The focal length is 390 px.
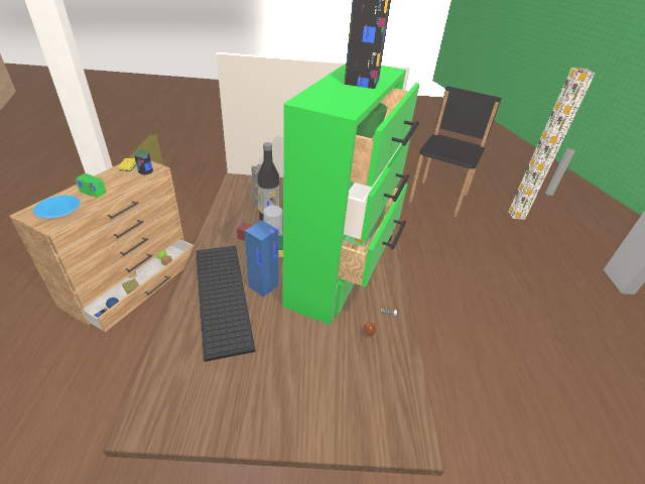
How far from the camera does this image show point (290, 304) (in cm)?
114.2

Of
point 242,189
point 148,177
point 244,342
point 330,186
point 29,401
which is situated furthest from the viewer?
point 148,177

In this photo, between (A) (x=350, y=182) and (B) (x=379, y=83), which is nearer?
(A) (x=350, y=182)

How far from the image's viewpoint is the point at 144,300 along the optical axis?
7.516 feet

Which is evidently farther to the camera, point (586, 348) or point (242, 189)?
point (586, 348)

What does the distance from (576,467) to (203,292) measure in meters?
1.779

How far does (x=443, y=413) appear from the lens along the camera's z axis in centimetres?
187.6

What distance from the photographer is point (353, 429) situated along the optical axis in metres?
0.896

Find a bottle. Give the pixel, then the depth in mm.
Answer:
[267, 182], 1366 mm

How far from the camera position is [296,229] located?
966mm

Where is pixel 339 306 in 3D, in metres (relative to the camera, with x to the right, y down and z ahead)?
(0.046, 0.179, 1.102)

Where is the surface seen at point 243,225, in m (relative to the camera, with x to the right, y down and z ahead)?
(-0.278, -0.058, 1.385)

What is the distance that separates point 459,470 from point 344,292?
3.722 ft

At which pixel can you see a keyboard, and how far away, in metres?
[223,305], 1.137 metres

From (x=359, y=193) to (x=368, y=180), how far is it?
0.258 m

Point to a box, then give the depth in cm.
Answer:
(262, 257), 109.0 cm

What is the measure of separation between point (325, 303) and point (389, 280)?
295 mm

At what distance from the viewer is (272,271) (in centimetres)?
116.5

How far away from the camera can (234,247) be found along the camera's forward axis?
52.62 inches

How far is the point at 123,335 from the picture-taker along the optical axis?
2.098 metres
